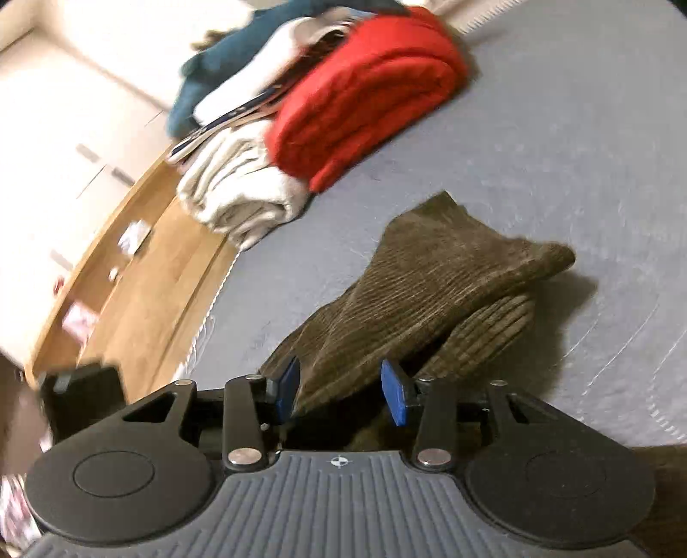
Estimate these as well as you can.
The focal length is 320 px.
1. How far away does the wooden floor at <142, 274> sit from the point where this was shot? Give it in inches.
43.3 inches from the camera.
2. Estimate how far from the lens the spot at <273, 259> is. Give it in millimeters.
The spot at <273, 259> sits about 969 millimeters away.
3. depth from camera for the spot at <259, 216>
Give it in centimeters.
Depth: 112.0 centimeters.
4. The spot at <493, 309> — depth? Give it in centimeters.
Close to 16.8 centimeters.
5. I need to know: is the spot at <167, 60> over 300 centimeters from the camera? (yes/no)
no
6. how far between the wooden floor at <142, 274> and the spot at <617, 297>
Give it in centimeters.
Somewhere around 137.3 centimeters.
